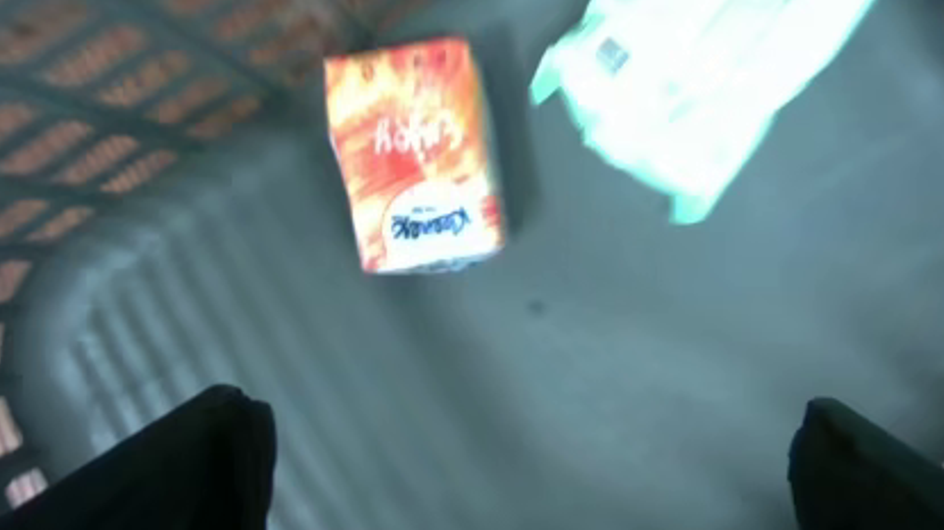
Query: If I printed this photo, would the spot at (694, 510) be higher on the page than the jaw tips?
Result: No.
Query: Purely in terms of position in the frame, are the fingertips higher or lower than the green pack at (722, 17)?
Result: Lower.
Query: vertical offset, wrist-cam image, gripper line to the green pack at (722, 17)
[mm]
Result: 8 millimetres up.
